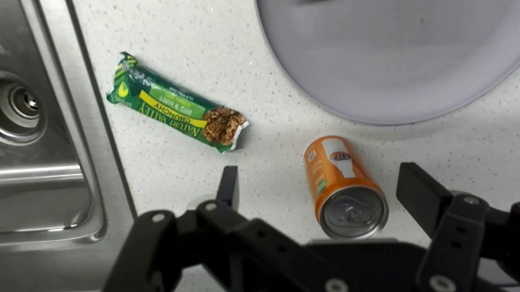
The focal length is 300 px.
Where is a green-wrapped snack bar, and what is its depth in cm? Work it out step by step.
Location: (199, 118)
Opposite edges: (114, 75), (236, 140)
Apparent size = sqrt((236 - 114)^2 + (140 - 75)^2) = 138 px
Real size: about 13.1 cm
Distance from the camera = focal length * real size / apparent size = 300 * 13.1 / 138 = 28.5 cm
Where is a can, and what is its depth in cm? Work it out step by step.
Location: (351, 205)
Opposite edges: (314, 206), (367, 172)
Apparent size = sqrt((367 - 314)^2 + (206 - 172)^2) = 63 px
Real size: about 5.3 cm
Distance from the camera = focal length * real size / apparent size = 300 * 5.3 / 63 = 25.2 cm
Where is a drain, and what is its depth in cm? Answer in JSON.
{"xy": [22, 121], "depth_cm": 32.9}
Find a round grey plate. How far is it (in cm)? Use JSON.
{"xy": [392, 60], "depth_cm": 28.0}
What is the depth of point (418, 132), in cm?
30.8
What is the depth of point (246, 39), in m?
0.28
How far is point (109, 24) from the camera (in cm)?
27.8
